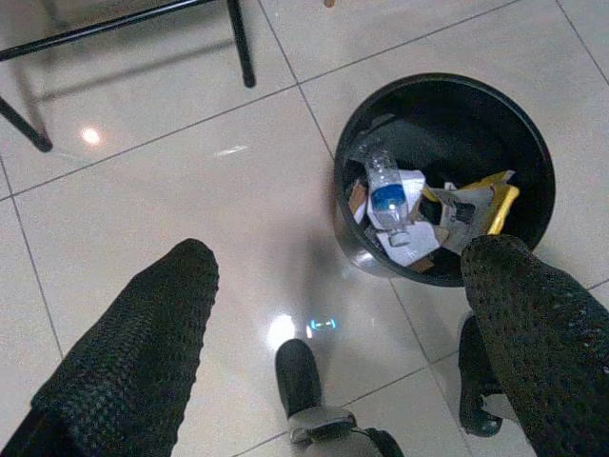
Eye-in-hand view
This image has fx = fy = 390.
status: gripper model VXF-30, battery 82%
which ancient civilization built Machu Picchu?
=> the Inca
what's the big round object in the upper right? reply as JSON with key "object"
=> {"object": "black trash bin"}
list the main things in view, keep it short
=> bin, plastic bottle, paper and wrapper scraps, black metal legs, gripper fingers, tiled floor
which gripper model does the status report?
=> The gripper model is VXF-30.
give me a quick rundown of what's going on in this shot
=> The camera looks down at a shiny, light tiled floor with a round black bin holding a clear plastic bottle and scraps of paper and packaging. Two dark textured gripper fingers come in from the lower left and right, and thin black metal legs of some furniture stand at the top left.
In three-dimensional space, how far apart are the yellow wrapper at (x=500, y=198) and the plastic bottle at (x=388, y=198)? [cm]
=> They're about 16.1 centimetres apart.
